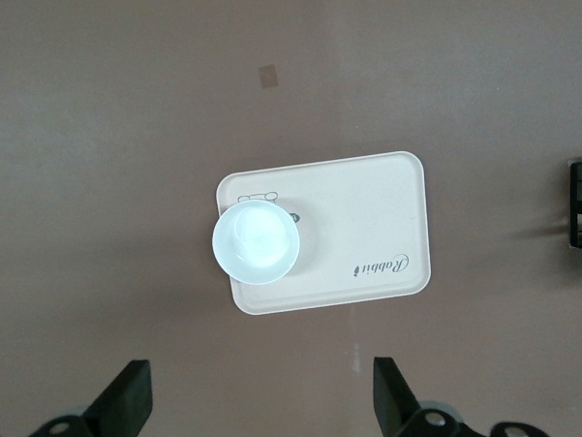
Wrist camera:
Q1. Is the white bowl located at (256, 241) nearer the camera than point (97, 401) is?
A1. No.

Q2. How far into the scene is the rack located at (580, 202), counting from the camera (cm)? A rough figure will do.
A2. 55cm.

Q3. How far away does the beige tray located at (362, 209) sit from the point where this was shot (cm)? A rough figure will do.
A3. 57cm.

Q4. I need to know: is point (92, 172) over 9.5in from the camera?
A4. Yes.

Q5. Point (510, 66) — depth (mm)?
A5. 538mm.

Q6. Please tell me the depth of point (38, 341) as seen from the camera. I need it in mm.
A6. 591mm.

